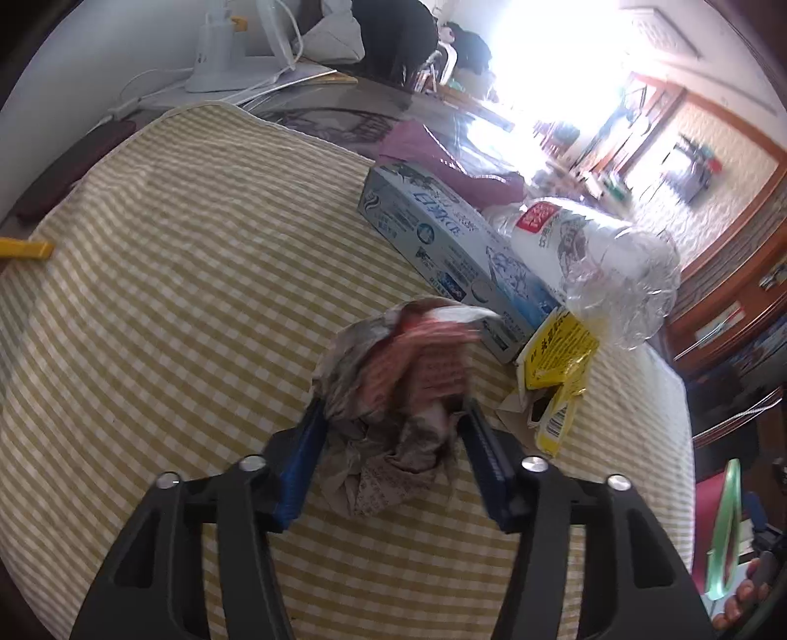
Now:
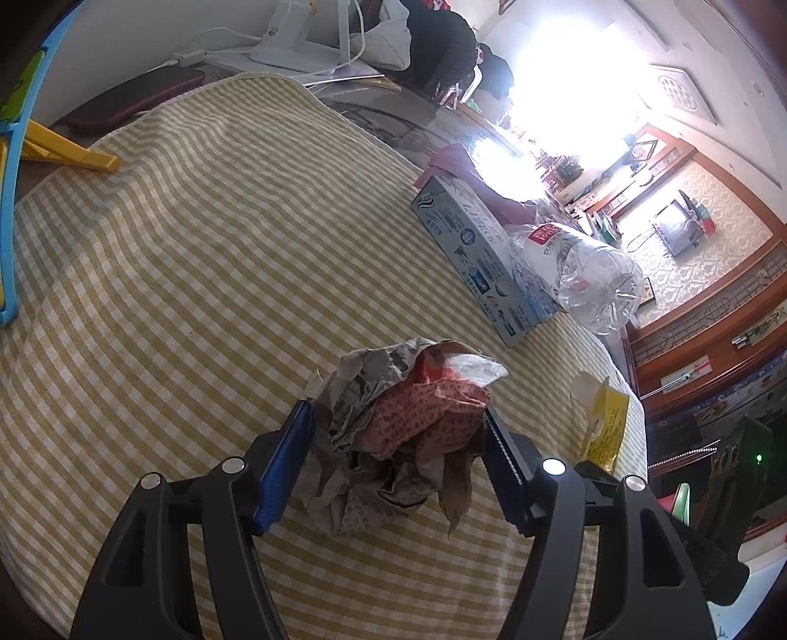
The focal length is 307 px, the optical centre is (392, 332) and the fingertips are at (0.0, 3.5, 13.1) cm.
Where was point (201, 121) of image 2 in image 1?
[124, 178]
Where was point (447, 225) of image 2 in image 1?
[400, 224]
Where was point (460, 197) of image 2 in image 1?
[411, 185]
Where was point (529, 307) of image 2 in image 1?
[519, 312]
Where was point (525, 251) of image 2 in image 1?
[513, 242]
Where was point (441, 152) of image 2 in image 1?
[393, 137]
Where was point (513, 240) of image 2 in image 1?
[497, 227]
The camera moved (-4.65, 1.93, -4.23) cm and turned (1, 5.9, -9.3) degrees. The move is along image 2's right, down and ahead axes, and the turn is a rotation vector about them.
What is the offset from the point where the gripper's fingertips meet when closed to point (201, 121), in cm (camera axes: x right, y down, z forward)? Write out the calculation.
Match in image 1: (124, 178)
Lens distortion: too large to triangulate
Depth ≈ 16.9 cm
Right of the camera ≈ -15.6 cm
Down from the camera ≈ -17.3 cm
Offset = (right, down, depth) − fingertips = (-15.6, -17.3, 16.9) − (0.0, 3.5, 13.1) = (-15.6, -20.8, 3.8) cm
Between the fingers? no
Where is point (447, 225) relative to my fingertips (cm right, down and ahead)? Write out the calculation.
Match in image 1: (400, 224)
Lens distortion: small
Without the rotation = (400, 224) rotated by (-1, -5.9, 9.3) degrees = (385, 230)
Shift in x = 385 − 447 = -62 px
Pixels from centre = 385 − 392 = -7 px
Depth = (focal length × move right − pixels from centre × move ahead) / shift = (307 × (-4.65) − (-7) × (-4.23)) / (-62) = (-1427.55 − 29.61) / (-62) = -1457.16 / (-62) = 23.5 cm
Right of the camera ≈ 4.4 cm
Down from the camera ≈ -8.7 cm
Offset = (right, down, depth) − fingertips = (4.4, -8.7, 23.5) − (0.0, 3.5, 13.1) = (4.4, -12.2, 10.4) cm
Between the fingers? no
